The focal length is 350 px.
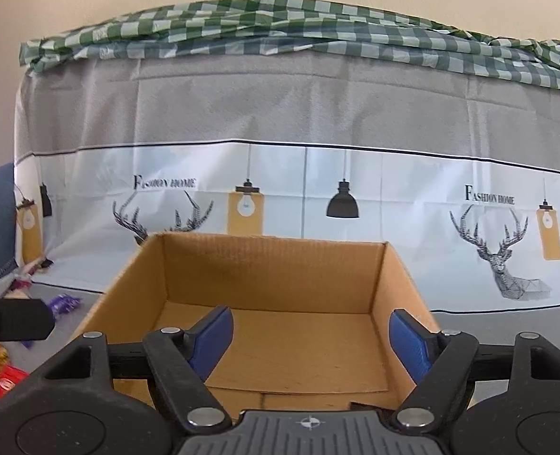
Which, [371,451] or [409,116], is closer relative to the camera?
[371,451]

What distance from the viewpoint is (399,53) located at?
0.58 m

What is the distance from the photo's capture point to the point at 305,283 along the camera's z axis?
42.9 cm

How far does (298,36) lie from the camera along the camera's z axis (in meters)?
0.58

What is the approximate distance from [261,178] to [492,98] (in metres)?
0.50

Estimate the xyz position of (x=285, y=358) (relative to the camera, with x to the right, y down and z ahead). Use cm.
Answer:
(0.5, 14.3, 37.3)

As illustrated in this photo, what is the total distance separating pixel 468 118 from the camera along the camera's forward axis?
24.08 inches

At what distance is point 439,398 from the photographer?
6.0cm

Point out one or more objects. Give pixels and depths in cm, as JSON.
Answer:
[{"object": "green checked cloth", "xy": [315, 26], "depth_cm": 57.8}, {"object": "box", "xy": [267, 292], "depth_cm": 43.6}]

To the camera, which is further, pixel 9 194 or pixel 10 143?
pixel 10 143

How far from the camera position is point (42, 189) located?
586 mm

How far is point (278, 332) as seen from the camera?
413 millimetres

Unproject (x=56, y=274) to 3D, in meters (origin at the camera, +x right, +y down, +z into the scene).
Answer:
(-0.403, 0.081, 0.544)

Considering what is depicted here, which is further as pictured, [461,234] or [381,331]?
[461,234]

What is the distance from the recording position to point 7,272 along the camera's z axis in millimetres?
492

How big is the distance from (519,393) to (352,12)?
82.5cm

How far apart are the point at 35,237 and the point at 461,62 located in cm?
89.1

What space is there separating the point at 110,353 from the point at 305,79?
602 mm
